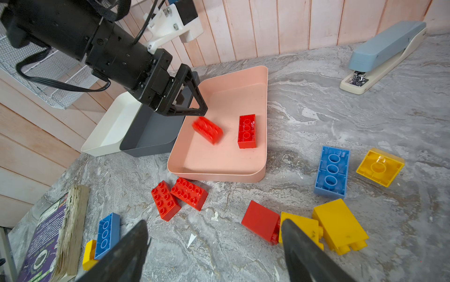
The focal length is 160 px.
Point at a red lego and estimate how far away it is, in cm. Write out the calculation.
Pixel: (260, 221)
Edge pixels: (257, 234), (270, 210)
Size in pixels = sqrt((270 - 257)**2 + (234 - 210)**2) = 27 px
Real size ~ 3.2 cm
Depth = focal length * real size / size in pixels = 160 * 3.2 / 27 = 19.0 cm
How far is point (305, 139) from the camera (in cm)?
26.9
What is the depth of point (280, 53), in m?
0.486
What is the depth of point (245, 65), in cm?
48.4
